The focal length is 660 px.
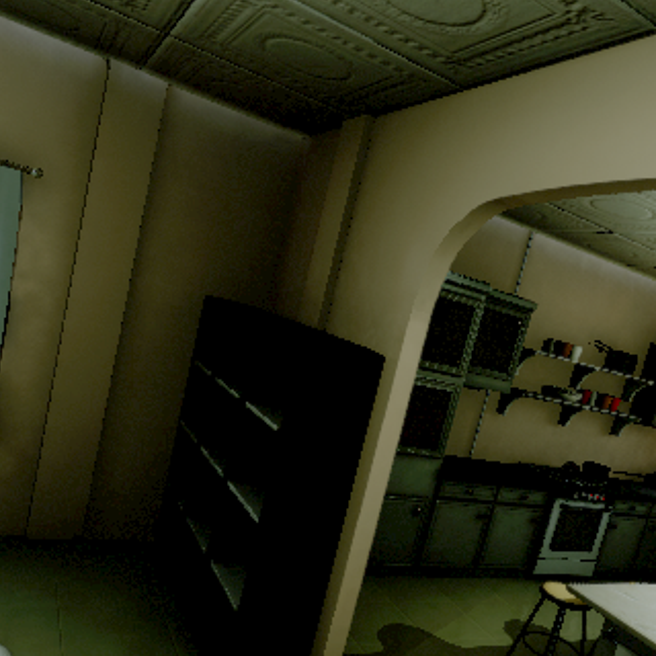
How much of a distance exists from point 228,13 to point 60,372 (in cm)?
228

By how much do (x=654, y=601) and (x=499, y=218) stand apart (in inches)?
124

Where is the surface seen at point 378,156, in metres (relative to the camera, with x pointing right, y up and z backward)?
(0.28, 0.83, -3.44)

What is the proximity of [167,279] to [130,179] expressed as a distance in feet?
1.95

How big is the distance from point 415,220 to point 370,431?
953 millimetres

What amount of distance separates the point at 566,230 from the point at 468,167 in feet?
8.39

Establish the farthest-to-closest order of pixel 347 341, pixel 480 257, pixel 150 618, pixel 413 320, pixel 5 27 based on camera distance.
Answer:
pixel 480 257
pixel 5 27
pixel 150 618
pixel 347 341
pixel 413 320

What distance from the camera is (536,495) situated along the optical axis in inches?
199

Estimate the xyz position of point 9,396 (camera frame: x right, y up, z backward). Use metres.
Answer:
(-1.79, -0.44, -4.08)

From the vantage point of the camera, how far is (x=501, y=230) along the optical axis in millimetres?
5195

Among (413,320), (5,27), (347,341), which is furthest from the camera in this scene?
(5,27)

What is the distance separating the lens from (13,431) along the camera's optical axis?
4.10 metres

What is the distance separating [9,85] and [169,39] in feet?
3.51

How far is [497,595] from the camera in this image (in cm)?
466

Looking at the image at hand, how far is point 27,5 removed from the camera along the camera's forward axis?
3550 millimetres

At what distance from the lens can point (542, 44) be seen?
2.18 meters

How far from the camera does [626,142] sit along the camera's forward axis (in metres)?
1.90

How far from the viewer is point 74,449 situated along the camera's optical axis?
419 centimetres

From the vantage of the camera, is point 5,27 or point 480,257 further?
point 480,257

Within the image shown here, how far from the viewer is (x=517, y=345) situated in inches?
198

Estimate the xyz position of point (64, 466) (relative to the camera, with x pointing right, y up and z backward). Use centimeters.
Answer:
(-156, -87, -417)

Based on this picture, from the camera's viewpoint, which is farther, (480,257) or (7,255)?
(480,257)

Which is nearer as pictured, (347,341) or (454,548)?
(347,341)
